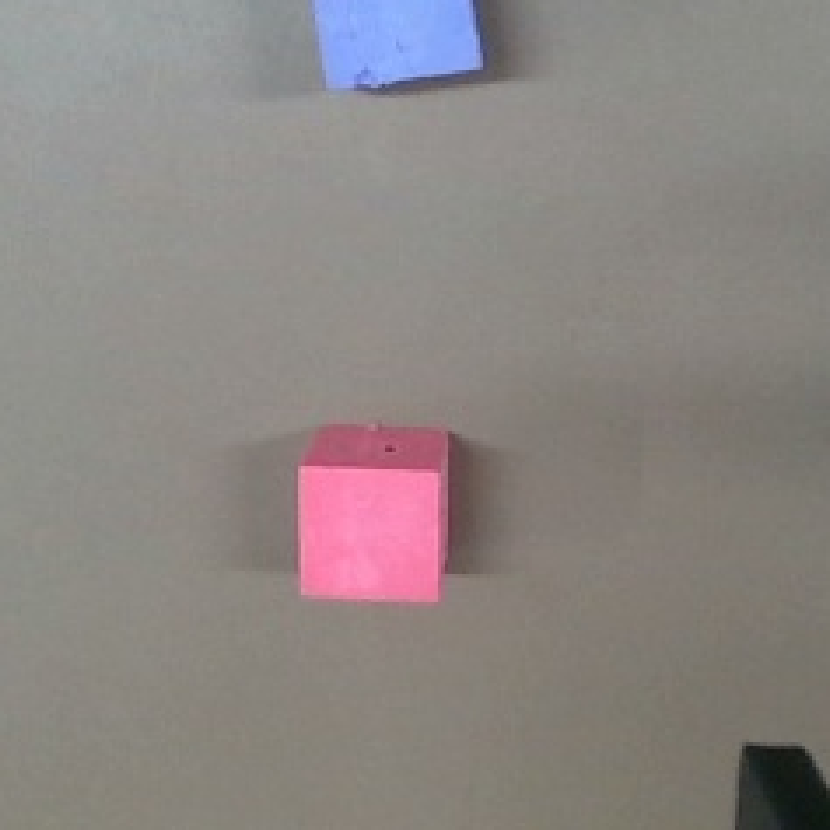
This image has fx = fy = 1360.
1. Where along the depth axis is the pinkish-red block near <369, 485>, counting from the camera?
57.1 cm
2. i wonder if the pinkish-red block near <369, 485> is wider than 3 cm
Yes
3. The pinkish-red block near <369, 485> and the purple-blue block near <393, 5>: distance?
19.7 cm
